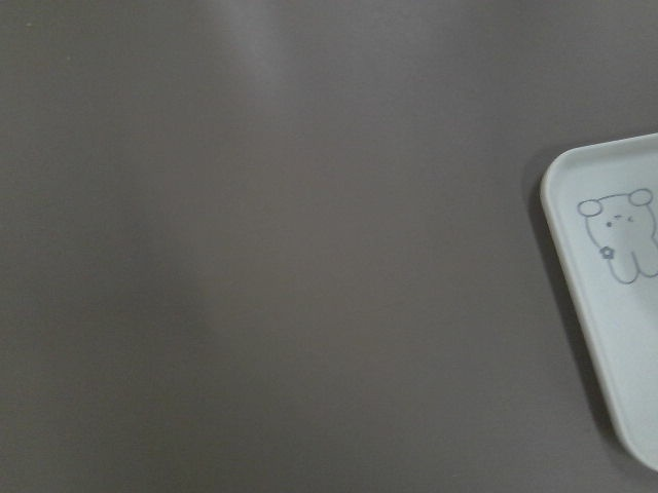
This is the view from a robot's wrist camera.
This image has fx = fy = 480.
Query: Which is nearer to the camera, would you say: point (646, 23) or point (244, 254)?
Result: Point (244, 254)
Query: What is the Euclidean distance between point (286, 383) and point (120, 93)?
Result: Approx. 22.4 cm
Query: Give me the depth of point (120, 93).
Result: Approx. 32.5 cm
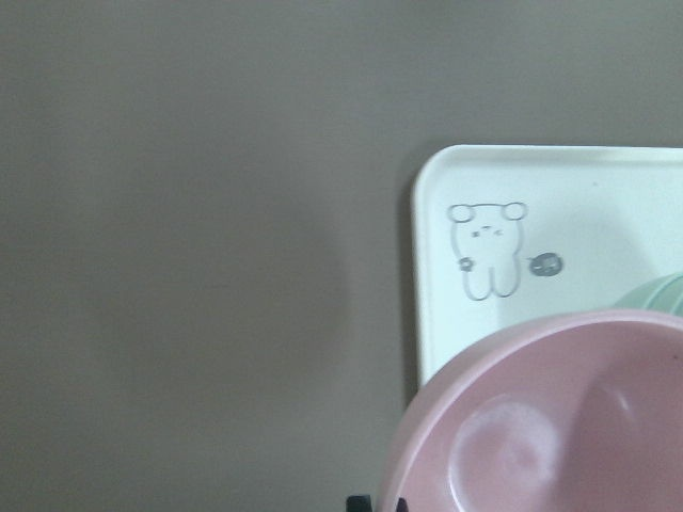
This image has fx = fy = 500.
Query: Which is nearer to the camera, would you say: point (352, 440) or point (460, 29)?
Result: Point (352, 440)
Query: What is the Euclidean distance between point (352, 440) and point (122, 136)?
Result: Approx. 21.2 cm
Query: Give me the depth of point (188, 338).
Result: Approx. 26.5 cm
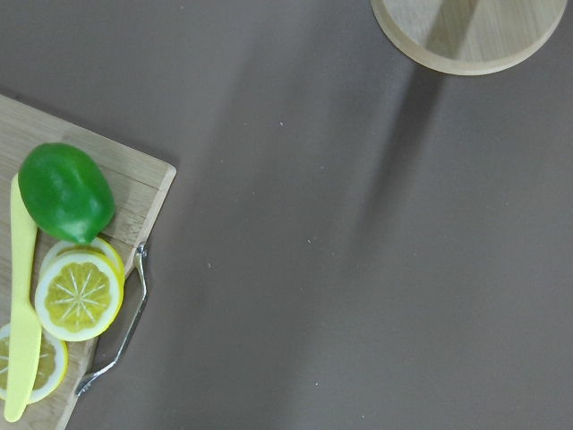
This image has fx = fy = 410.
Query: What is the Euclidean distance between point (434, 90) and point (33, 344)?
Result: Approx. 33.5 cm
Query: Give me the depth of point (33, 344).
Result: Approx. 27.9 cm
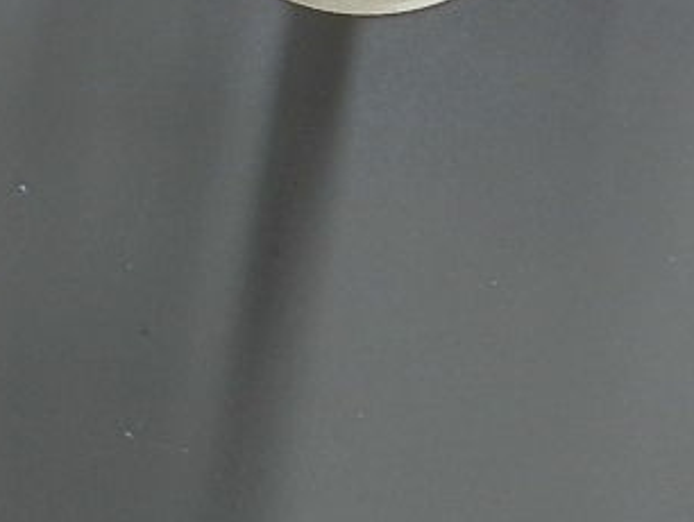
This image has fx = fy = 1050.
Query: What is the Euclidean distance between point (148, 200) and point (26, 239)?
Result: Approx. 4.3 cm
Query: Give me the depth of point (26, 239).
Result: Approx. 35.0 cm
